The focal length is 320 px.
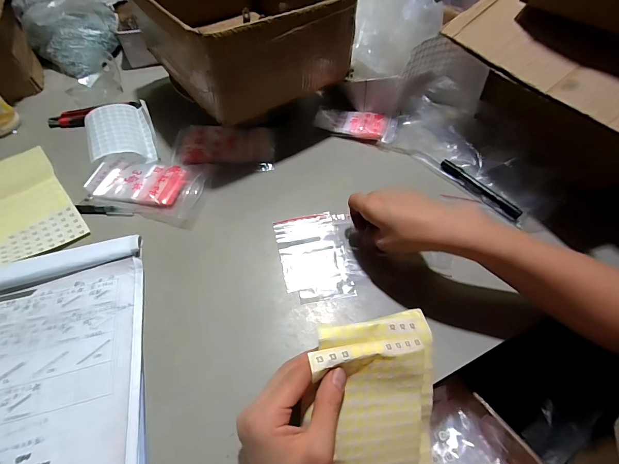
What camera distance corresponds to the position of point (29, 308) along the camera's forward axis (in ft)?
1.167

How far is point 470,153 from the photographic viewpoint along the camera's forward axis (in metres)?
0.497

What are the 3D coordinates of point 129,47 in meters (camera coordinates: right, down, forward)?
(-0.354, -0.364, 0.621)

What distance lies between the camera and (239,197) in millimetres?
467

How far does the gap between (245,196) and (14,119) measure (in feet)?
1.453

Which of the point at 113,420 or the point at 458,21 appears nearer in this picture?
the point at 113,420

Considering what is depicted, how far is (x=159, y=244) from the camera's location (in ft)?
1.363

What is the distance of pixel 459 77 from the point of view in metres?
0.548

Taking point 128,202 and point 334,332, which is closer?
point 334,332

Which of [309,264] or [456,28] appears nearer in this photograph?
[309,264]

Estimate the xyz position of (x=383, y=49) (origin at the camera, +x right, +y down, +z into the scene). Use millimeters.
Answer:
(116, -289, 498)

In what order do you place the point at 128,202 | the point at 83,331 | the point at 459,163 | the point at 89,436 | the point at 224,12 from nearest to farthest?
1. the point at 89,436
2. the point at 83,331
3. the point at 128,202
4. the point at 459,163
5. the point at 224,12

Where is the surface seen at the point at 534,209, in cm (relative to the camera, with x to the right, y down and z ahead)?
(31.9, -3.3, 44.7)

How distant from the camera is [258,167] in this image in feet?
1.630

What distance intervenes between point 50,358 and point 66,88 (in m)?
0.535

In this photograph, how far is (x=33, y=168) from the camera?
1.568 ft

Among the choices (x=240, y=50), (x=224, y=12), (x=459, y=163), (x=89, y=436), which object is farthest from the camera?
(x=224, y=12)

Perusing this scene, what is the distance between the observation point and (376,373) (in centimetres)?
29.8

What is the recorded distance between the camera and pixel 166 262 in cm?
40.4

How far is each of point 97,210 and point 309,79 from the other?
362 mm

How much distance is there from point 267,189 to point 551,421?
27.31 inches

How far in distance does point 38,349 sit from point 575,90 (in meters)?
0.660

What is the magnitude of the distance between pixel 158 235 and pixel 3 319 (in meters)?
0.179
